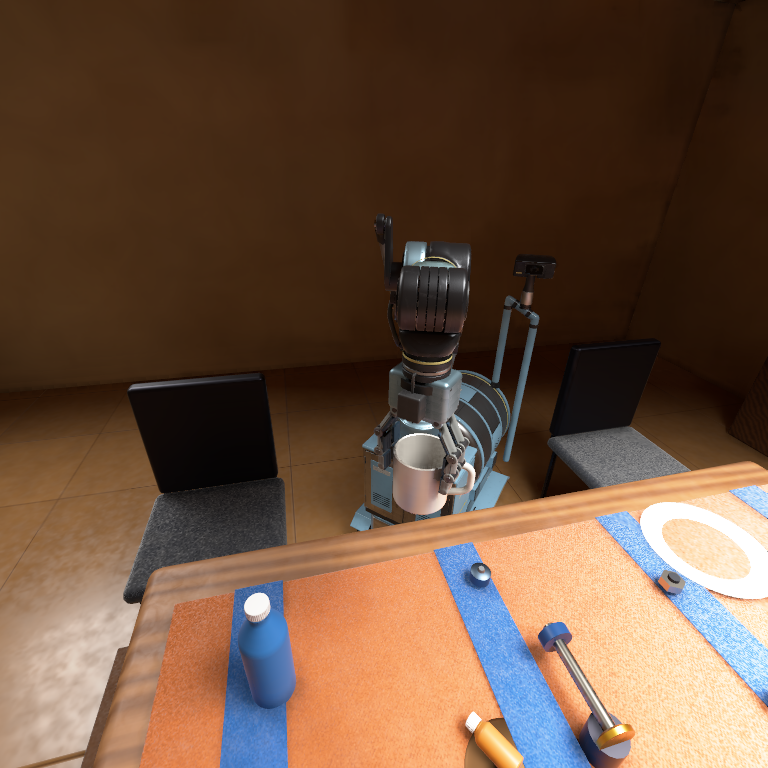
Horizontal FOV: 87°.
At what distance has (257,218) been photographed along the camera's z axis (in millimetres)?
2897

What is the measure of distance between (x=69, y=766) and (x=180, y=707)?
38.24 inches

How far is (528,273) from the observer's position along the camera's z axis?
153.7 cm

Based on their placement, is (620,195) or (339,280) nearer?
(339,280)

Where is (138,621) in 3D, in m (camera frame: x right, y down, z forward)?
(-0.497, 0.481, 0.808)

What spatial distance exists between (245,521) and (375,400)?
5.672ft

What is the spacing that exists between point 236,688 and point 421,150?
127.11 inches

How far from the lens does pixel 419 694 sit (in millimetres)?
694

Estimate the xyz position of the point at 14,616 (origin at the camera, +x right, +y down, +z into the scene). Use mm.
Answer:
(-1444, 909, 1561)

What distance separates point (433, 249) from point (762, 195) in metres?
3.812

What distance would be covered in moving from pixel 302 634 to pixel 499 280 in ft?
11.078

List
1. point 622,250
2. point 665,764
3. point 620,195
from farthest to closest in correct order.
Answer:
point 622,250
point 620,195
point 665,764

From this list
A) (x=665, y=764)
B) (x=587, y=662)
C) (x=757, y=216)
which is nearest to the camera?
(x=665, y=764)

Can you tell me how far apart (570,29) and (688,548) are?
347.6 centimetres

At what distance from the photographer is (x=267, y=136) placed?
2681 mm

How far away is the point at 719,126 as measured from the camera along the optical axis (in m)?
3.154

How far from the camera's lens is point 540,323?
392.5cm

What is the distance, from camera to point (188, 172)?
2.669 metres

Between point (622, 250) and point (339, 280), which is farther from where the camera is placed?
point (622, 250)

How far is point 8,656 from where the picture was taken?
4.708 ft

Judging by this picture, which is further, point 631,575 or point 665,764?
point 631,575

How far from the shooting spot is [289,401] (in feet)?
9.881

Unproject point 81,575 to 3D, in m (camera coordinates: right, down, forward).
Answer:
(-1.303, 0.825, 1.720)
